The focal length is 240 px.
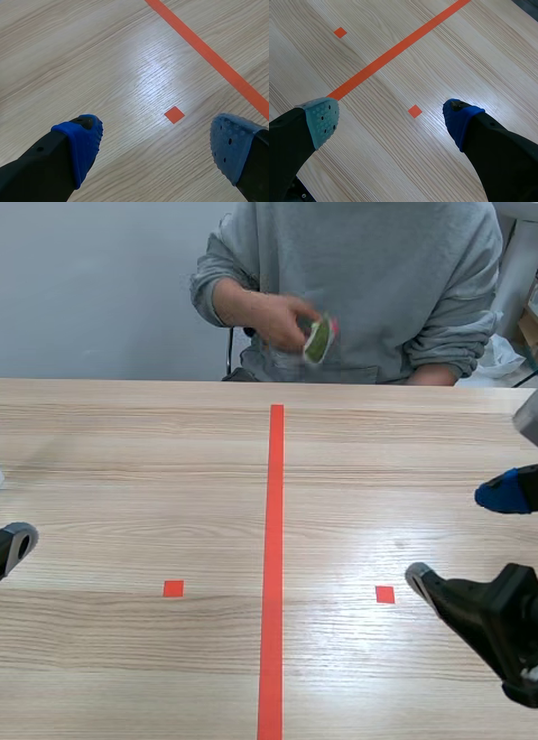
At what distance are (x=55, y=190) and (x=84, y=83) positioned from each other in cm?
26.4

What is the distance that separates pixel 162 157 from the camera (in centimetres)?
29.1

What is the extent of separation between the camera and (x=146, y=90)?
0.333 m

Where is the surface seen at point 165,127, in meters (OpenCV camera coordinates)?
(0.040, 0.034, 0.307)

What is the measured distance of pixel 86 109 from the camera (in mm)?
331

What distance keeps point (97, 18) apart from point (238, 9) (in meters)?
0.226

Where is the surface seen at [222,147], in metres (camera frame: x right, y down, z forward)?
(0.046, 0.024, 0.122)

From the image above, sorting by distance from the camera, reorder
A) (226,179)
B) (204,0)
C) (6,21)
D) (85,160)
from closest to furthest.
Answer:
(85,160) < (226,179) < (204,0) < (6,21)

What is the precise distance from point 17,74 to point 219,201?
1.106ft

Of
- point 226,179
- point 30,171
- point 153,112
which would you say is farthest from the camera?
point 153,112

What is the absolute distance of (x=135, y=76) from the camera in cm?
34.5

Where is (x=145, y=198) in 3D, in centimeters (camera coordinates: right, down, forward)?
(1.3, 11.4, 27.1)

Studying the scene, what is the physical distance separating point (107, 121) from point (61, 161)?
0.219 meters

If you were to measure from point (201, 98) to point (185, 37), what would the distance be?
0.344 feet

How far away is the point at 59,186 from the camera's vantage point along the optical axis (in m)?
0.100

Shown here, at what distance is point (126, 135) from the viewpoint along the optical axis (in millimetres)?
308

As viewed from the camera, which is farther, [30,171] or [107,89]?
[107,89]

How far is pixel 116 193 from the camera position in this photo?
27.8 cm

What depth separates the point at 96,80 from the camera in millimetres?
350

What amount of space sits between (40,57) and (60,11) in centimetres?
9.7

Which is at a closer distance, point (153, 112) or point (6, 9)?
point (153, 112)

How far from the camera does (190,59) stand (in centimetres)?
34.7

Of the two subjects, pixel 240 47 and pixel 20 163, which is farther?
pixel 240 47
